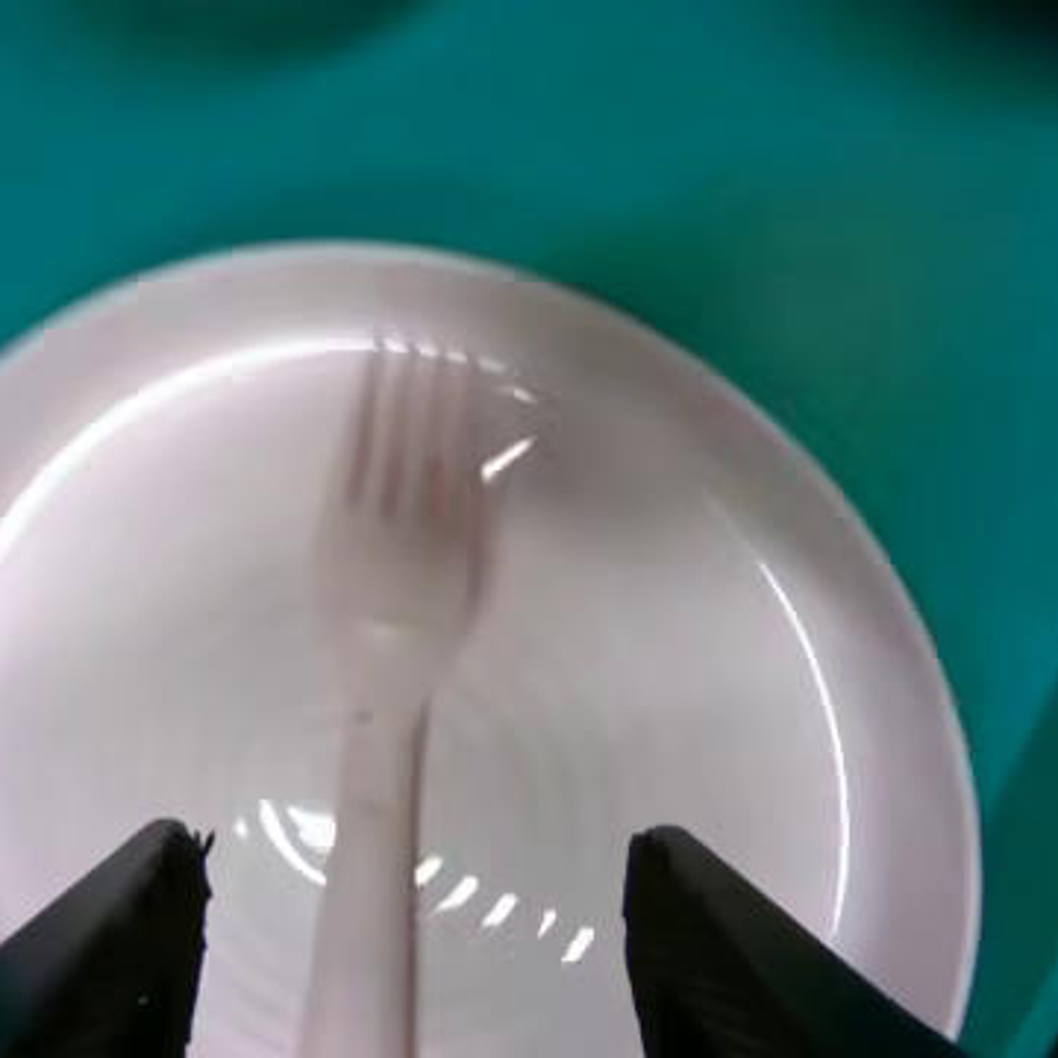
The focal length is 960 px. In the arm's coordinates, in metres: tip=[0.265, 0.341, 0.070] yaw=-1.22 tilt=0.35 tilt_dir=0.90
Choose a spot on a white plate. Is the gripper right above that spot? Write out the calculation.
White plate: at (77, 689)
Going straight down, the gripper lands at: (485, 689)
Error right in the picture ≈ -0.073 m
Error up in the picture ≈ -0.005 m
Picture right, in the arm's axes = (cos(yaw), sin(yaw)) = (cos(-1.22), sin(-1.22)) = (0.344, -0.939)
Picture up, in the arm's axes = (-sin(yaw), cos(yaw)) = (0.939, 0.344)
Move = error right × picture right + error up × picture up = -0.073 × (0.344, -0.939) + (-0.005) × (0.939, 0.344) = (-0.030, 0.067) m
Goal = tip + move = (0.265, 0.341) + (-0.030, 0.067) = (0.235, 0.408) m
Length of the move = √((-0.030)² + 0.067²) = 0.073 m
Lined up (within 0.02 m)? 0.073 ≥ 0.02, so no
